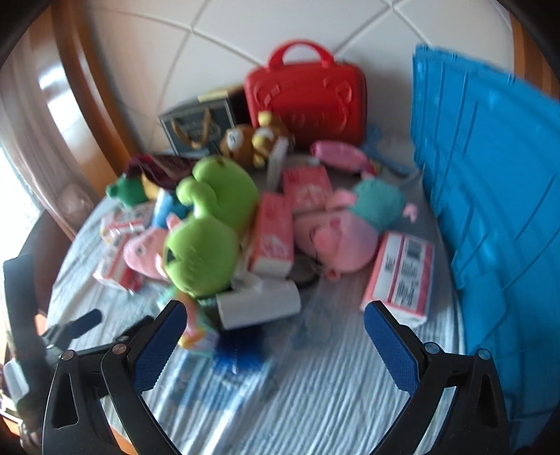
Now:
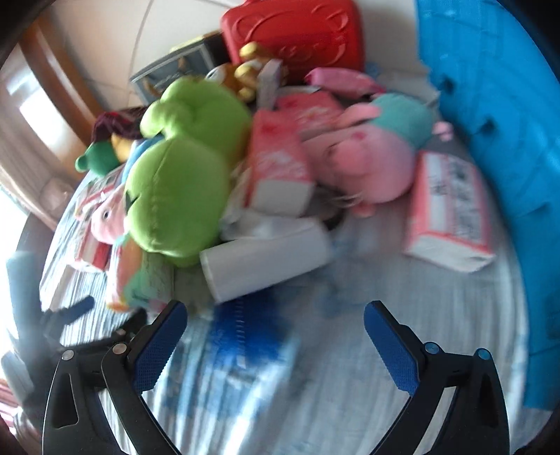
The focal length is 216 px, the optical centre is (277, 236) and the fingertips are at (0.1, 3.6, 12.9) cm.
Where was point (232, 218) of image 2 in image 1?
[239, 277]
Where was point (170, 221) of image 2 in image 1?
[200, 277]
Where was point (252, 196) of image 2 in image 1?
[253, 265]
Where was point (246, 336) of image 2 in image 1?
[238, 353]
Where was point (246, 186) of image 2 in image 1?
[250, 257]
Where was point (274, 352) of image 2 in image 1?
[257, 366]
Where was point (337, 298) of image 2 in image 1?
[305, 336]
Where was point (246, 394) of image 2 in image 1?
[233, 393]
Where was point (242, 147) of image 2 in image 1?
[251, 218]
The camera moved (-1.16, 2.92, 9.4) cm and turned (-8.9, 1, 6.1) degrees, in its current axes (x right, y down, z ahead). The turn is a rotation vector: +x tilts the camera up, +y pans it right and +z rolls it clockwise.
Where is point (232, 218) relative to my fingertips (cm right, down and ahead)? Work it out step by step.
Same point in image 1: (239, 277)
Lens distortion: small
Corrected for the turn = (239, 277) rotated by (8.9, -1, -6.1) degrees = (239, 247)
Parallax in y = 247 - 218 = 29 px
Pixels from centre = 247 - 236 = 11 px
Depth = (focal length * move down - pixels from centre * move ahead) / parallax = (216 * 2.92 - 11 * 9.4) / 29 = (630.72 - 103.4) / 29 = 527.32 / 29 = 18.2 cm
Right of the camera = (x - centre x) * depth / focal length = (232 - 277) * 18.2 / 216 = -3.8 cm
Down from the camera = (y - centre y) * depth / focal length = (218 - 236) * 18.2 / 216 = -1.5 cm
Offset = (right, down, depth) - fingertips = (-3.8, -1.5, 18.2) - (0.1, 3.6, 12.9) = (-3.9, -5.1, 5.3) cm
Between the fingers? no
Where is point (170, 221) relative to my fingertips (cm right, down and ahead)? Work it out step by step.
Same point in image 1: (200, 277)
Lens distortion: too large to triangulate
Estimated depth: about 14.8 cm
Right of the camera: about -8.1 cm
Down from the camera: about -1.1 cm
Offset = (right, down, depth) - fingertips = (-8.1, -1.1, 14.8) - (0.1, 3.6, 12.9) = (-8.2, -4.7, 1.9) cm
Between the fingers? no
